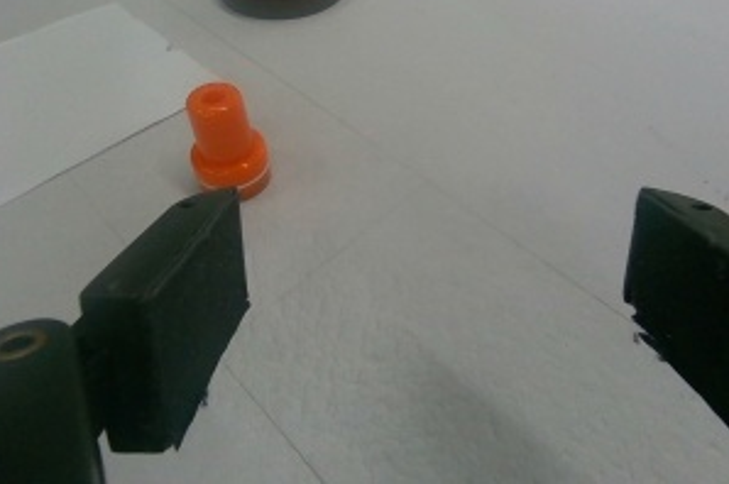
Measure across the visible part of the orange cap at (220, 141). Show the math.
Actual span ≈ 2.3 cm
Endpoints: (194, 145), (262, 137)
Apparent span = √((262 - 194)² + (145 - 137)²) = 68 px
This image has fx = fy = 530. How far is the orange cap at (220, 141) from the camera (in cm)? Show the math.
Depth = focal length · actual span / apparent span = 530 · 2.3 / 68 = 17.9 cm
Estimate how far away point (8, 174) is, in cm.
19.6
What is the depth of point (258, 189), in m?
0.188
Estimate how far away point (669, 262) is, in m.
0.085
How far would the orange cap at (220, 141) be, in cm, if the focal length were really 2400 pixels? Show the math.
Depth = focal length · actual span / apparent span = 2400 · 2.3 / 68 = 81.2 cm
